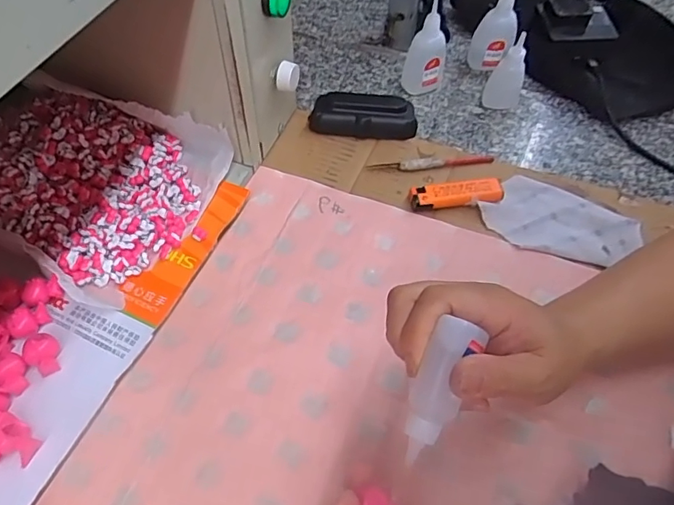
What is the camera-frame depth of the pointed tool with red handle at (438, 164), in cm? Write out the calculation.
Edge pixels: (369, 169), (490, 155)
Actual size across the view ≈ 11.8 cm
Apparent size = √((490 − 369)² + (169 − 155)²) = 122 px
Focal length ≈ 480 px
Depth = focal length × actual size / apparent size = 480 × 11.8 / 122 = 46.4 cm
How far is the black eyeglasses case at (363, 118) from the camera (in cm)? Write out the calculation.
Edge pixels: (309, 115), (417, 123)
Actual size across the view ≈ 11.3 cm
Apparent size = √((417 − 309)² + (123 − 115)²) = 108 px
Depth = focal length × actual size / apparent size = 480 × 11.3 / 108 = 50.2 cm
